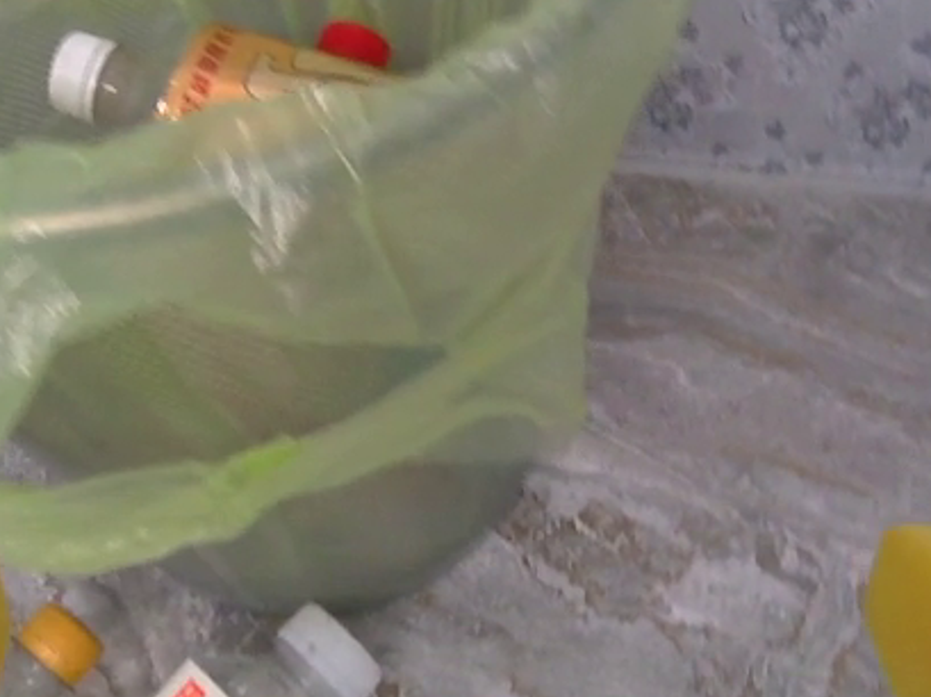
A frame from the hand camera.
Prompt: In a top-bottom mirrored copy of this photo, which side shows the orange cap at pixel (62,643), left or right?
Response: left

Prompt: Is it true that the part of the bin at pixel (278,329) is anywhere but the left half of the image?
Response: no

